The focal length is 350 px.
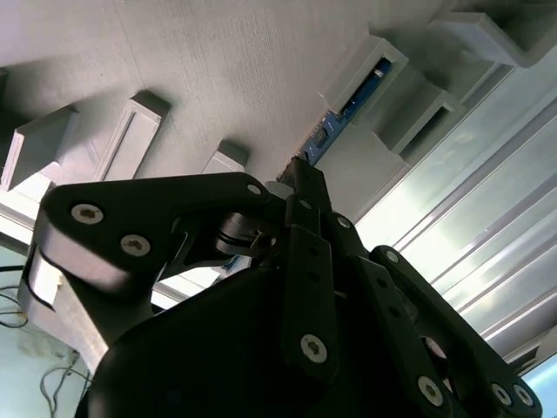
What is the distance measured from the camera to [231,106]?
174 millimetres

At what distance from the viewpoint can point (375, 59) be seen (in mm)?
142

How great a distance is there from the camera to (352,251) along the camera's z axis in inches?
4.46

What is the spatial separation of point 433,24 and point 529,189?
12.1cm

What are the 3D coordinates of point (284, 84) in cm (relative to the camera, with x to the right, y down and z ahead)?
(0.3, -6.0, 16.9)

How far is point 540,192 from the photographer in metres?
0.207

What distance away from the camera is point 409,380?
0.219ft

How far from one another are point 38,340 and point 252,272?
170.0 cm

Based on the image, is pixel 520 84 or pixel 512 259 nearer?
pixel 520 84

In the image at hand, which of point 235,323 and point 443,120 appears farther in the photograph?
point 443,120

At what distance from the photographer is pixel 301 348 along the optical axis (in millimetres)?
65

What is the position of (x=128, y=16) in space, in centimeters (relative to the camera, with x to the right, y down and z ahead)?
(-6.7, -8.5, 15.3)

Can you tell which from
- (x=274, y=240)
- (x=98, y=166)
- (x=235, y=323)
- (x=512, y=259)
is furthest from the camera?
(x=512, y=259)

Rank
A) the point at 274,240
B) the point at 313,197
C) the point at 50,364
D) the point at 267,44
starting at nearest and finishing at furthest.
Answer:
1. the point at 274,240
2. the point at 313,197
3. the point at 267,44
4. the point at 50,364

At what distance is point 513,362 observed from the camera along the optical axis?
279 millimetres

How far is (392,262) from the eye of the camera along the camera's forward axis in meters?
0.121

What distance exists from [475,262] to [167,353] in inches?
9.20

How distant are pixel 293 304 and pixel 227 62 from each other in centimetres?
13.0

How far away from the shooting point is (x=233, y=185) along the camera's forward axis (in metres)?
0.114

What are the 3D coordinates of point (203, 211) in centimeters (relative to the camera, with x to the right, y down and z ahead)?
(-2.1, 0.1, 9.9)

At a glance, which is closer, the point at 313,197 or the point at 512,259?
the point at 313,197

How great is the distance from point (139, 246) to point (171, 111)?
0.117 metres

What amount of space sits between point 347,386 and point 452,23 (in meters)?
0.143
